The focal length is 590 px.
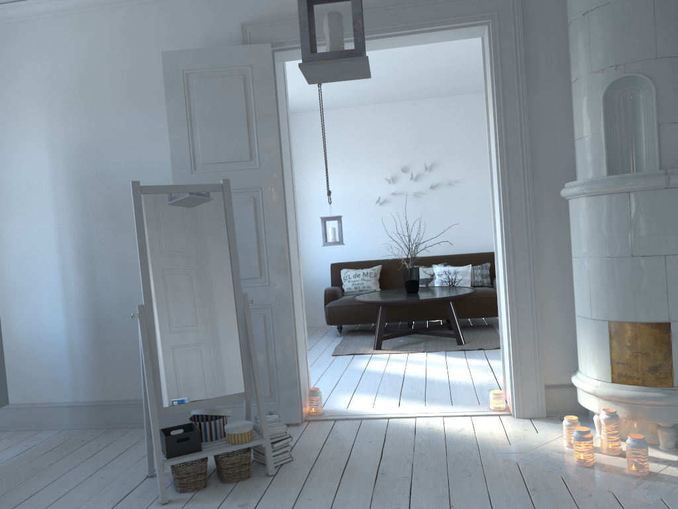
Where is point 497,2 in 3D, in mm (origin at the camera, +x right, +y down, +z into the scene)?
(909, -1507, 3367)

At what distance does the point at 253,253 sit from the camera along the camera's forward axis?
360 cm

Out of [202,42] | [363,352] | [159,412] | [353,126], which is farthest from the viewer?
[353,126]

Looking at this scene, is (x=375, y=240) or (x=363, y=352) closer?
(x=363, y=352)

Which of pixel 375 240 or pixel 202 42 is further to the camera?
pixel 375 240

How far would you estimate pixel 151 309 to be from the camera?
282cm

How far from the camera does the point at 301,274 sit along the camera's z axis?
395 centimetres

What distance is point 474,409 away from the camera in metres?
3.66

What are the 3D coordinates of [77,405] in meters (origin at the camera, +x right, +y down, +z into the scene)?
(-1.76, 0.95, 3.95)

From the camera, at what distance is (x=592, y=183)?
9.54 feet

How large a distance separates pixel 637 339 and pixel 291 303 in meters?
1.90

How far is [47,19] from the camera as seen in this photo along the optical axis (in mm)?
3850

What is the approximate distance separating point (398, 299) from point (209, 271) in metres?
3.05

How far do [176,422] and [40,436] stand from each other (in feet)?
2.92

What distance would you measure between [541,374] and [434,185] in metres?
4.32

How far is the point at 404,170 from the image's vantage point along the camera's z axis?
7483 mm

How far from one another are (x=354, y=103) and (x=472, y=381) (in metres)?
4.21

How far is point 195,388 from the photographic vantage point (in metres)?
2.89

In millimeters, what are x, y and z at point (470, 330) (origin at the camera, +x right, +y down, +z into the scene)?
(1475, 730, 6587)

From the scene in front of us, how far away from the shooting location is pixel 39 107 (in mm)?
3892

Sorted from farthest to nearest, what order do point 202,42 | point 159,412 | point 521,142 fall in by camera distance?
1. point 202,42
2. point 521,142
3. point 159,412

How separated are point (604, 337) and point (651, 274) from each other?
1.28 ft

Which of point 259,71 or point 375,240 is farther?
point 375,240
